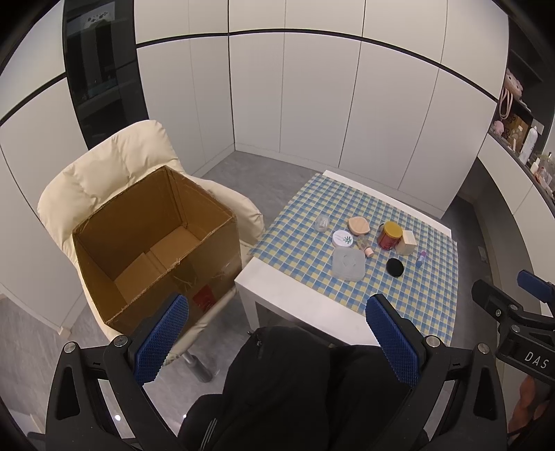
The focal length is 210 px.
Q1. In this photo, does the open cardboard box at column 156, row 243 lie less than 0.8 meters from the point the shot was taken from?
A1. yep

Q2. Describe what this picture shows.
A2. A room with pale panelled walls is seen from above, with a large box on a padded chair, a table holding several small items, and black and blue robot arms in the foreground.

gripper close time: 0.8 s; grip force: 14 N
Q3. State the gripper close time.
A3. 0.8 s

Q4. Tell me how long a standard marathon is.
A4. A standard marathon is about 42.2 kilometres long.

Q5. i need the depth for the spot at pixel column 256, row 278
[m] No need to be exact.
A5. 0.47 meters

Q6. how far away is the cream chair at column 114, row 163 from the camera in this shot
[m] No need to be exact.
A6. 0.50 meters

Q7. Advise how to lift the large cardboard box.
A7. Support it from underneath with both arms

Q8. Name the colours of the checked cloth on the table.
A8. Blue, white and yellowish

